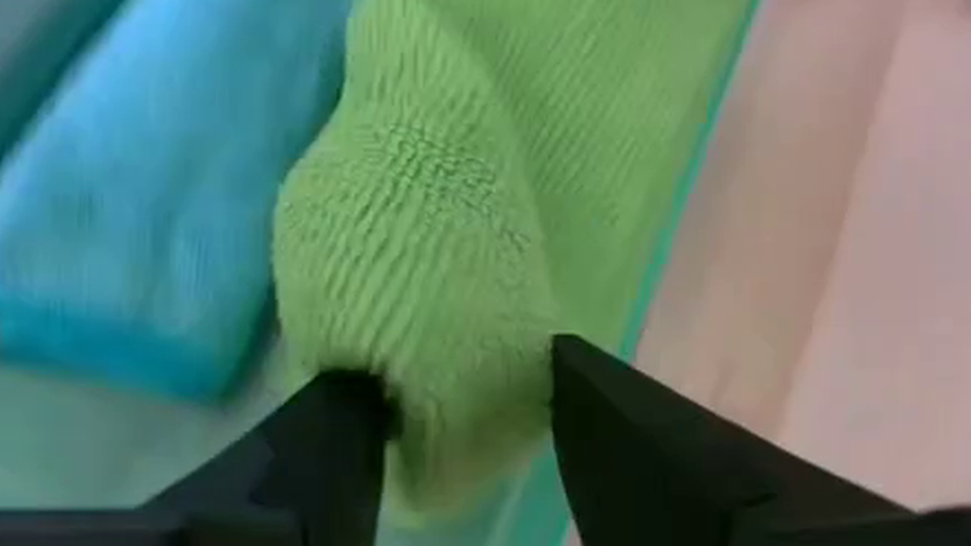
[INFO] the green towel at pixel column 549, row 20 above/below tool axis (wrist cam) (cm): up: 5
[INFO] jaw alignment to the cloth at pixel column 104, row 256 (cm): left: 7, up: 0
[INFO] left or right from the fingertips to the green towel at pixel column 549, row 20: right
[INFO] the cloth at pixel column 104, row 256 forward offset from the gripper tips along the approach axis (cm): 5
[INFO] approach-axis distance from fingertips to the green towel at pixel column 549, row 20 (cm): 5
